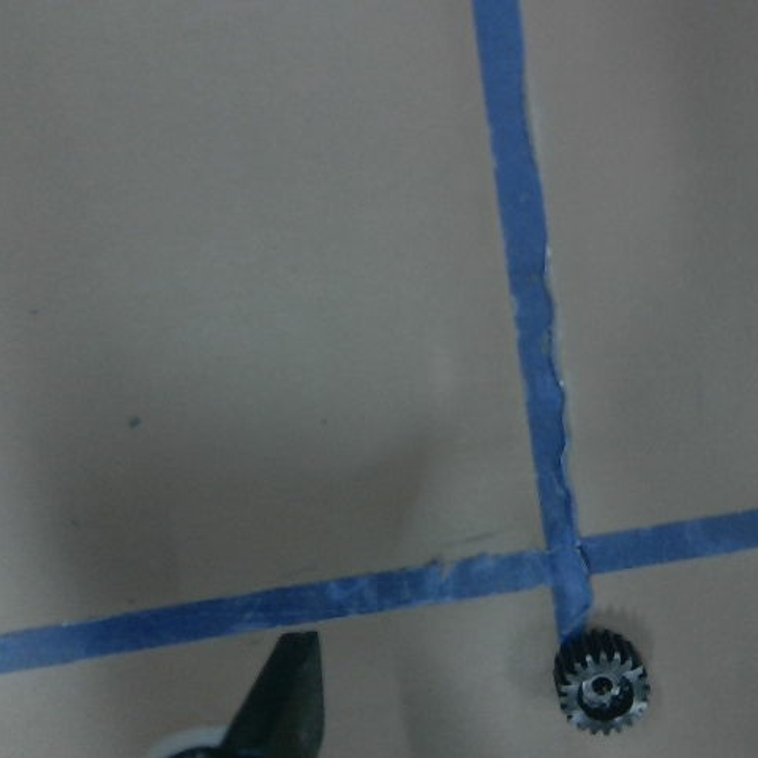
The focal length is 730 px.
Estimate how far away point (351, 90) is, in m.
0.16
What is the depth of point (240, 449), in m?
0.17
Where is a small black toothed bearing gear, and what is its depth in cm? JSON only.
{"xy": [602, 687], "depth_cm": 17.7}
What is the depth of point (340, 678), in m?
0.18
